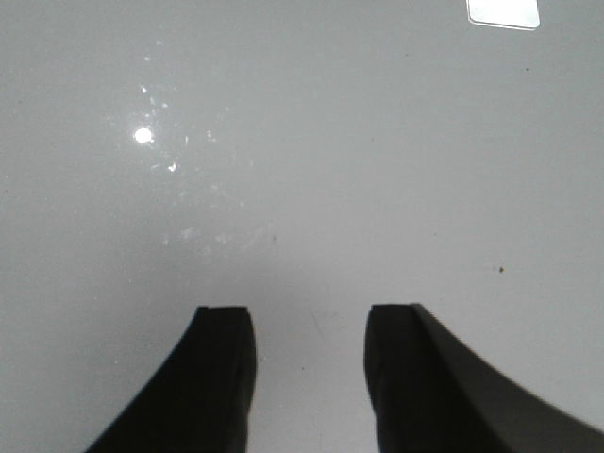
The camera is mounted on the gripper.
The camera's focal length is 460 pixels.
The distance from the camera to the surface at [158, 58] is 0.347 meters.
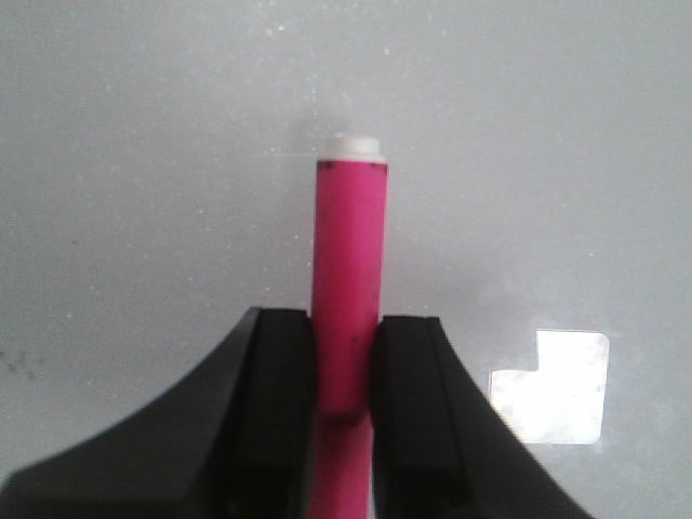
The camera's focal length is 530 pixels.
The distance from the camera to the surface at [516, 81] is 0.141 meters.
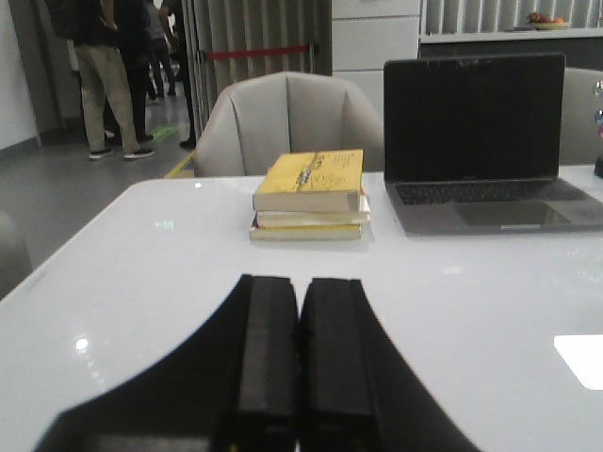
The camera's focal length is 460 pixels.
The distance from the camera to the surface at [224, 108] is 1.125 meters.
